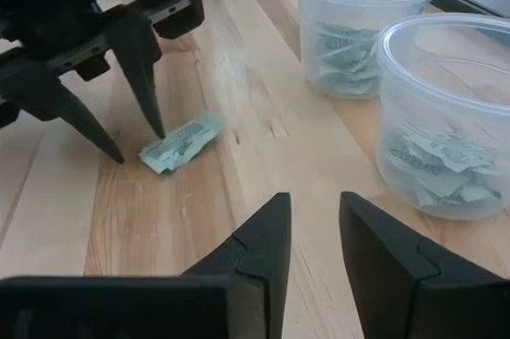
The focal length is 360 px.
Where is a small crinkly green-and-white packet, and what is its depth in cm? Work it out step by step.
Position in the image: (169, 153)
Endpoints: (148, 165), (222, 121)
Apparent span = √((222 - 148)² + (165 - 121)²) = 86 px
True span ≈ 6.2 cm
Distance = focal length · true span / apparent span = 360 · 6.2 / 86 = 26.0 cm
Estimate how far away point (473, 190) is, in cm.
18.5
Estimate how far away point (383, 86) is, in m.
0.19
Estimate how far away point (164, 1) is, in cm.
24.8
